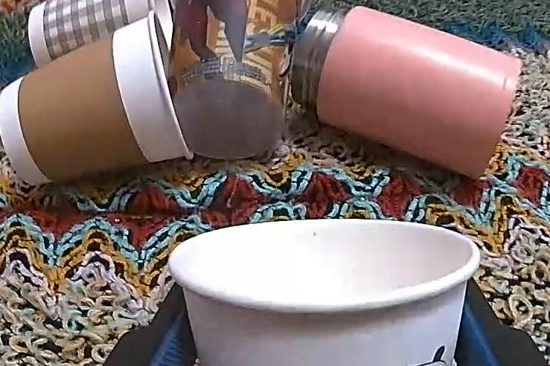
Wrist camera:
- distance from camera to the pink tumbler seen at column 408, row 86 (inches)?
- Maybe 7.8 inches.
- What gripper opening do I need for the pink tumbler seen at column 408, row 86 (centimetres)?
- roughly 6.0 centimetres
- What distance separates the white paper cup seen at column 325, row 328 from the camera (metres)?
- Estimated at 0.073 metres.
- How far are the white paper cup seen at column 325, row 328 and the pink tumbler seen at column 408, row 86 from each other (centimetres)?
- approx 14.6 centimetres
